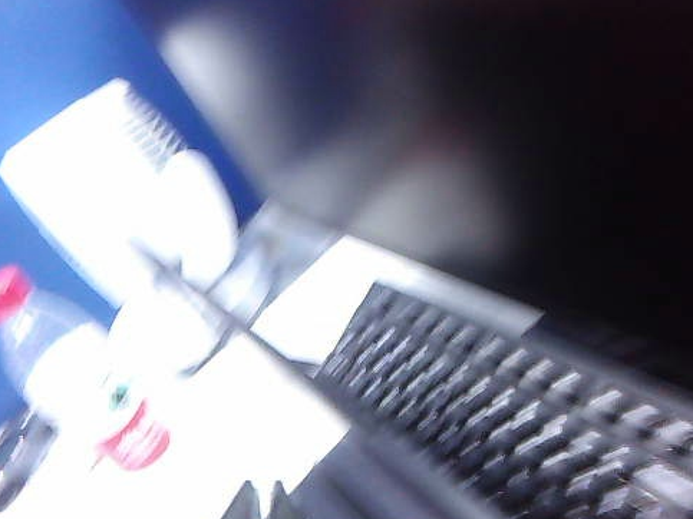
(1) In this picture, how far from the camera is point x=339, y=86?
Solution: 333 millimetres
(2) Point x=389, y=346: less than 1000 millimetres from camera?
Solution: Yes
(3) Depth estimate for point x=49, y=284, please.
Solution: 756 millimetres
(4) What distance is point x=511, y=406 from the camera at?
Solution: 434 millimetres
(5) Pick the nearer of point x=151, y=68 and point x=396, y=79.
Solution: Point x=396, y=79
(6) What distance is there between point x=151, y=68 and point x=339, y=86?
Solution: 482 millimetres
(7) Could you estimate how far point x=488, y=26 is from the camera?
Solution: 229 millimetres
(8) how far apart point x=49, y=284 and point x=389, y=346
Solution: 445 millimetres
